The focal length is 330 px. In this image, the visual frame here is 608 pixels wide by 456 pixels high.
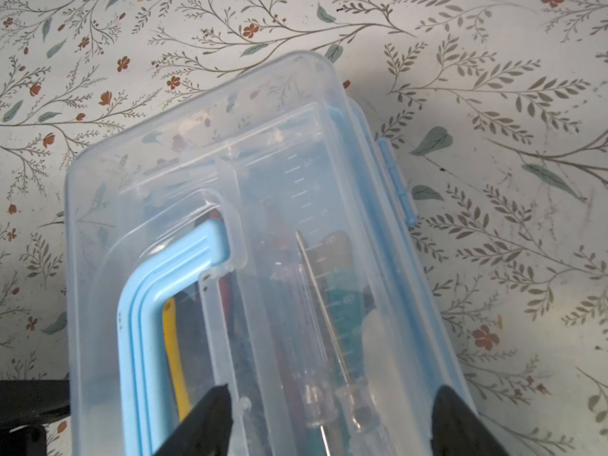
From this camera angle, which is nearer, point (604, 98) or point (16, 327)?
point (604, 98)

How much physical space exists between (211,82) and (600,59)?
0.319m

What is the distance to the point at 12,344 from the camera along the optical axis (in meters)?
0.319

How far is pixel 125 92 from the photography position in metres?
0.351

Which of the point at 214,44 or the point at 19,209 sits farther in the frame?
the point at 19,209

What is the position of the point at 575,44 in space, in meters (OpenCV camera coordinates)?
(0.201, -0.128, 0.224)

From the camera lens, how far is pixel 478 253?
8.45 inches

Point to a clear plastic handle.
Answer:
(364, 416)

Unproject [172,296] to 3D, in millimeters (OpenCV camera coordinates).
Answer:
(-52, 26, 139)

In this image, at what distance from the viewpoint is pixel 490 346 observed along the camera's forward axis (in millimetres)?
201

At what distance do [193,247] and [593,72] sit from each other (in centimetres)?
28.6

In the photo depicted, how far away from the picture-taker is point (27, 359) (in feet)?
1.019

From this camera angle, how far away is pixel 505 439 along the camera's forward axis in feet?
0.619

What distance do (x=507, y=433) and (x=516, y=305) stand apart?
71 millimetres

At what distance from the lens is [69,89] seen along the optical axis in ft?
1.239

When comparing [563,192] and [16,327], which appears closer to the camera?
[563,192]

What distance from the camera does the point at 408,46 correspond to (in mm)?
265

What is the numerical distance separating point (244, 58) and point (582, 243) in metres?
0.308
